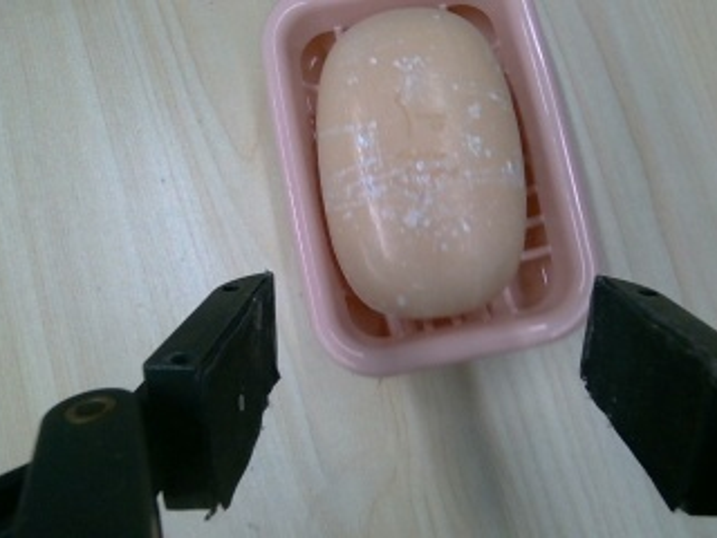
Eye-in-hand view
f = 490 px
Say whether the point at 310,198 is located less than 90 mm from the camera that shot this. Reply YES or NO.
NO.
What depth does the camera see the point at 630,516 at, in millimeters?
158 mm.
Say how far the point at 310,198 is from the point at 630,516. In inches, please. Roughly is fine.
6 in.
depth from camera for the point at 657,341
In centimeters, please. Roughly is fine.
7 cm.
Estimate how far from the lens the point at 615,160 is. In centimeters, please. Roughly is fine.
17 cm.
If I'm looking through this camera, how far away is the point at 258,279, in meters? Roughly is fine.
0.10 m.
